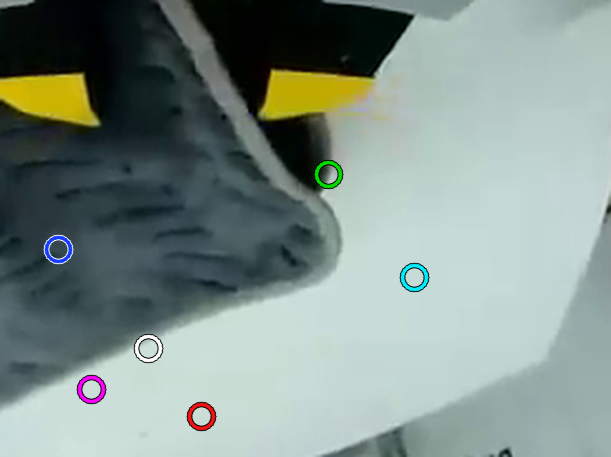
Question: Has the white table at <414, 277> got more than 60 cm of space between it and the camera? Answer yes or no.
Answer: no

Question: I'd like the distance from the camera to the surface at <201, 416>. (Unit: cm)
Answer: Measured from the camera, the surface at <201, 416> is 43 cm away.

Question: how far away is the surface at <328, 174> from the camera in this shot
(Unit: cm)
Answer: The surface at <328, 174> lies at roughly 20 cm from the camera.

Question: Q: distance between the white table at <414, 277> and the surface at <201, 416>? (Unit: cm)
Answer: The actual distance between the white table at <414, 277> and the surface at <201, 416> is close to 27 cm.

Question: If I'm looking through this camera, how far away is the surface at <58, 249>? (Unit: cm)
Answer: Measured from the camera, the surface at <58, 249> is 15 cm away.

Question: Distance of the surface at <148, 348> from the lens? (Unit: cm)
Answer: The camera is separated from the surface at <148, 348> by 27 cm.

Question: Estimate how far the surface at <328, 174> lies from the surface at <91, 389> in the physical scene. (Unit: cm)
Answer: The direct distance between the surface at <91, 389> and the surface at <328, 174> works out to 24 cm.

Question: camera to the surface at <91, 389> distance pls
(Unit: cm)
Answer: The surface at <91, 389> appears at a camera distance of 30 cm.

